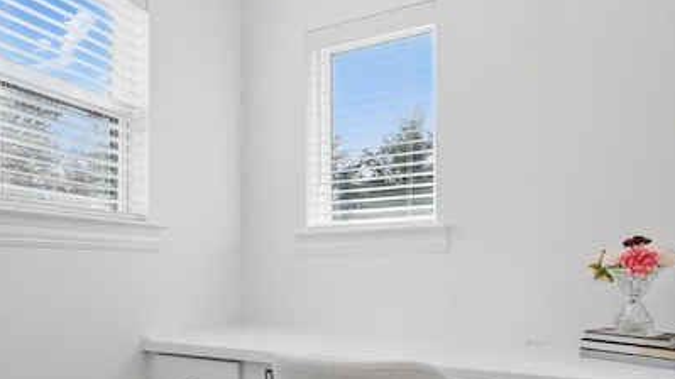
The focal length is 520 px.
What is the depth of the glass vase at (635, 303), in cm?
149.0
